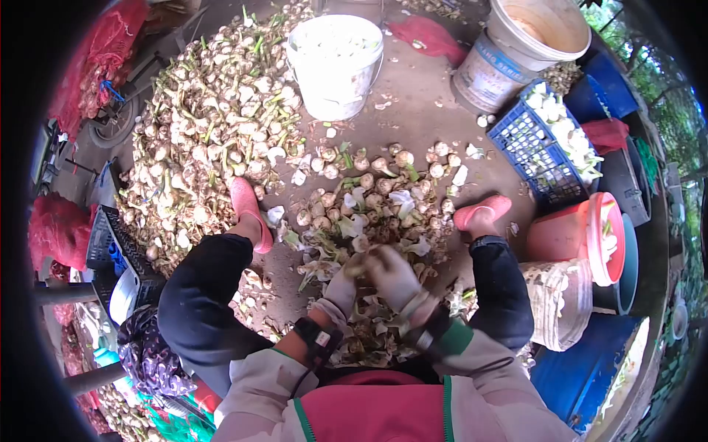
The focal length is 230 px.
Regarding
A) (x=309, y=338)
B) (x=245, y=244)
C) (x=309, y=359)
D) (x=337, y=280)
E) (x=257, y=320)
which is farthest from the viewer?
(x=257, y=320)

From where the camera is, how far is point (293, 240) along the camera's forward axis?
63.5 cm

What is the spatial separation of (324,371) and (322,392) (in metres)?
0.130

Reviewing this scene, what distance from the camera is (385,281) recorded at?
1.272 feet

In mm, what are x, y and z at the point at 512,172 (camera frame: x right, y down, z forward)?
(571, -230, 799)

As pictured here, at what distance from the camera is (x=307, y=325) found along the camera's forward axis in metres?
0.341

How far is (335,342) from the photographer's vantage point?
0.308 meters

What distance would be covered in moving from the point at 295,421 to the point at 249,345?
0.543ft

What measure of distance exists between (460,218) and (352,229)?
339mm

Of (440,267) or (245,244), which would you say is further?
(440,267)

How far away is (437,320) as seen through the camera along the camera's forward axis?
349 mm

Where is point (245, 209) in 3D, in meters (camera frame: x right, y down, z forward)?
(-0.356, -0.052, 0.555)

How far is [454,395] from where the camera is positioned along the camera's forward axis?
20.0 cm

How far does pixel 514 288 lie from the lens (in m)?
0.436

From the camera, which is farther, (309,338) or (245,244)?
(245,244)

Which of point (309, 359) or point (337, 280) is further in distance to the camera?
point (337, 280)

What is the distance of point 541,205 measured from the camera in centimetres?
78.3

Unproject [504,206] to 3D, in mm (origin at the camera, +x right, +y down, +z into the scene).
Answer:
(440, -72, 683)

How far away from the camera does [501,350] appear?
0.292 m

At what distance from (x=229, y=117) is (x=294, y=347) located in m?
0.698

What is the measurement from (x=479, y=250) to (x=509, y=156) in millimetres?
496

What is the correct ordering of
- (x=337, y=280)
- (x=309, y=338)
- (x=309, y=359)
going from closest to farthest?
(x=309, y=359) < (x=309, y=338) < (x=337, y=280)

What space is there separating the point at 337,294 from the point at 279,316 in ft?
1.160
